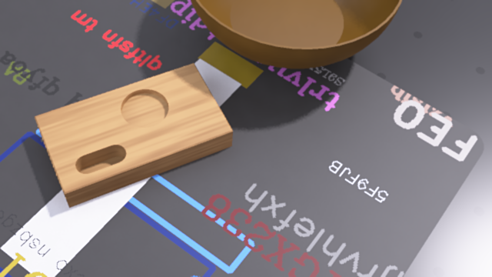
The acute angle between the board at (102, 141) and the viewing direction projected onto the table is 59 degrees.
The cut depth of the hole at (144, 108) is 0.003 m.
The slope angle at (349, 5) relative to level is 38 degrees.
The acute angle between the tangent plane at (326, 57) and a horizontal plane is 78 degrees.
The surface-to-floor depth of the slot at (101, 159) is 0.010 m.
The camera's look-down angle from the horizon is 56 degrees.
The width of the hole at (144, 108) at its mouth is 0.022 m.
